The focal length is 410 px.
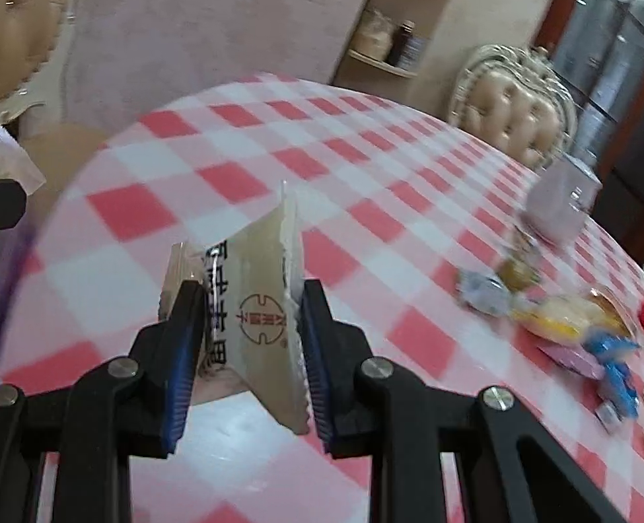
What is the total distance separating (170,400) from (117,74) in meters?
1.303

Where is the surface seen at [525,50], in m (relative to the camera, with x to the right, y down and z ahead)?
(0.906, -0.826, 1.393)

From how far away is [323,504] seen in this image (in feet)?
0.612

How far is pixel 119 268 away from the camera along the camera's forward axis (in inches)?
9.08

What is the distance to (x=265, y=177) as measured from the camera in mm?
392

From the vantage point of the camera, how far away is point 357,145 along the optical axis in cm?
57.3

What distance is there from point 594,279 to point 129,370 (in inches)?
31.85

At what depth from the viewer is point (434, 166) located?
663mm

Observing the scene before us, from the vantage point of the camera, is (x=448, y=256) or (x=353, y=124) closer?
(x=448, y=256)

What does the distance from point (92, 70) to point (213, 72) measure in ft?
1.353

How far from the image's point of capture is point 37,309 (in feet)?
0.592

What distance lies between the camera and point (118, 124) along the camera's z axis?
116.2cm

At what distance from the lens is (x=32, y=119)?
69.6cm

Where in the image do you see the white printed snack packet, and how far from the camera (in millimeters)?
[263, 324], 112 millimeters

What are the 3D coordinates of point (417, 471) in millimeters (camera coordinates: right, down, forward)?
(17, 35, 60)

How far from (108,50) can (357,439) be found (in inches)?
52.18

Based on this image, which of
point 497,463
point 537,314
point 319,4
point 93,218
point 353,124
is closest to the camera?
point 497,463
